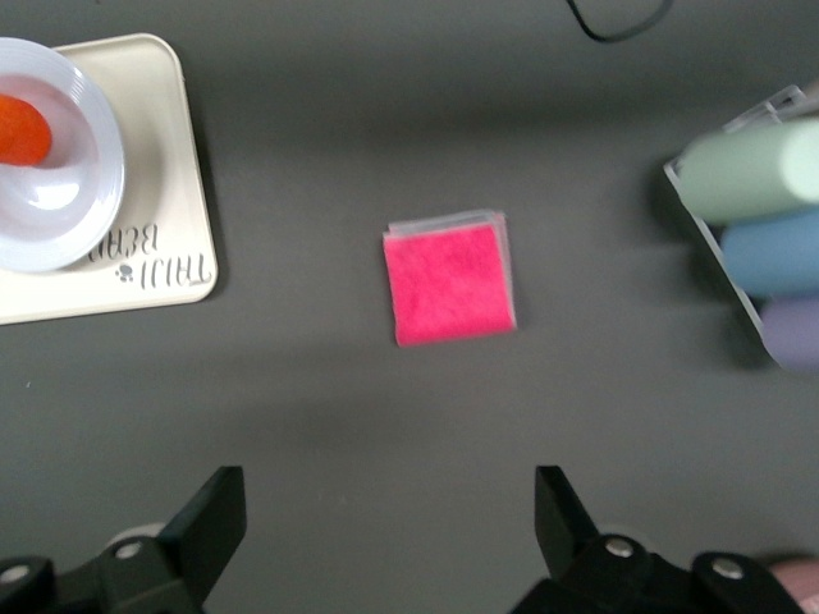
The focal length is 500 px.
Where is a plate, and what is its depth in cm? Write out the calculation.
Pixel: (58, 204)
Opposite edges: (62, 56), (62, 266)
Apparent span = 266 − 56 = 210 px
Physical span ≈ 20.4 cm
Distance from the camera = focal length × physical span ÷ apparent span = 500 × 20.4 ÷ 210 = 48.6 cm
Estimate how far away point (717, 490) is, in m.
0.528
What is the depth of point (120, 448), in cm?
56.7
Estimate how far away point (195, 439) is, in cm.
55.9
